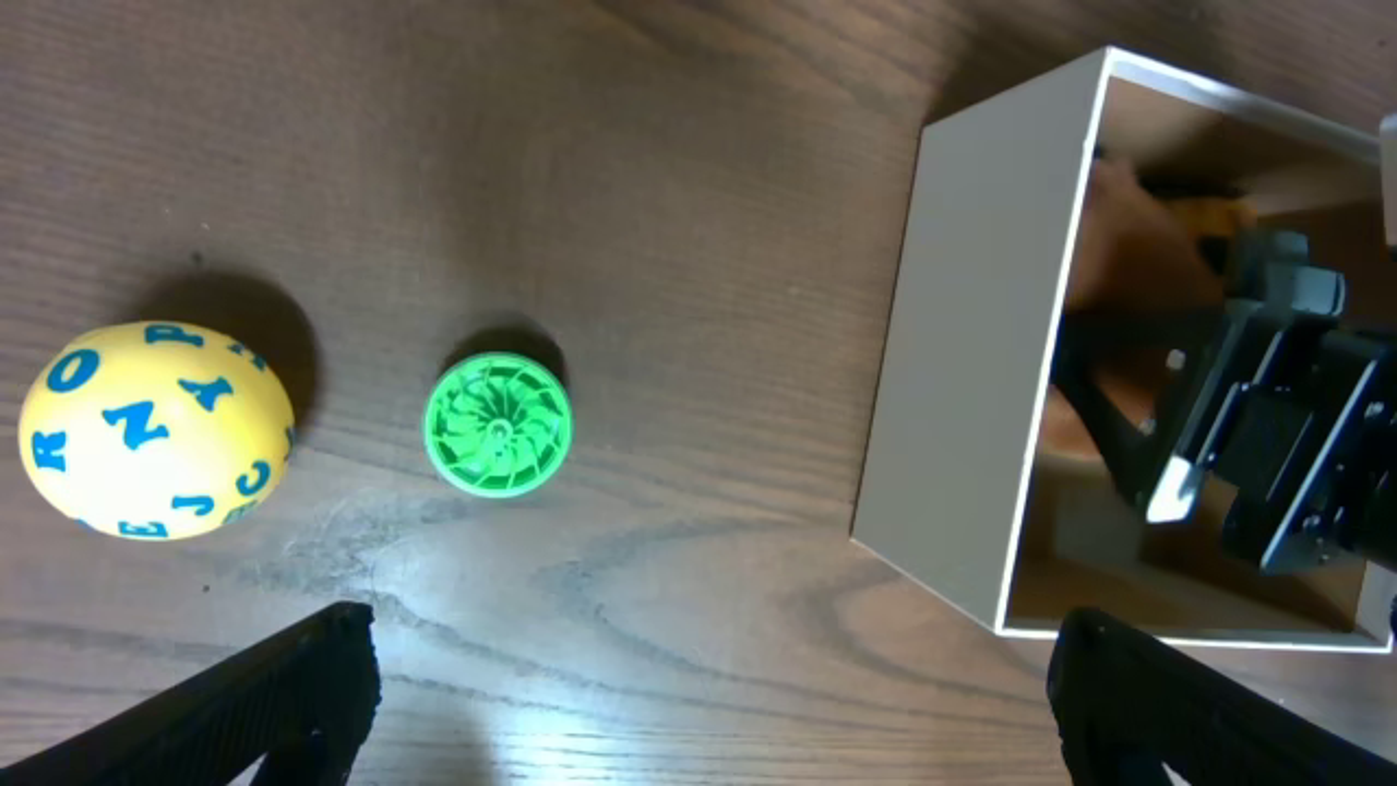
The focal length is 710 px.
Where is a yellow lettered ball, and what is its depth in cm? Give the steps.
Pixel: (158, 426)
Endpoints: (156, 324), (156, 538)
Size in pixels = 538 − 324 = 214 px
Real size ≈ 6.1 cm
Depth = focal length × real size / size in pixels = 710 × 6.1 / 214 = 20.2 cm
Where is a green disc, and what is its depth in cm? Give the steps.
Pixel: (496, 418)
Endpoints: (424, 424), (570, 424)
Size in pixels = 570 − 424 = 146 px
Real size ≈ 5.0 cm
Depth = focal length × real size / size in pixels = 710 × 5.0 / 146 = 24.3 cm
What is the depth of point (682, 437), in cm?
29.5
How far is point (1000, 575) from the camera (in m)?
0.220
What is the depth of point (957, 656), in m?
0.345
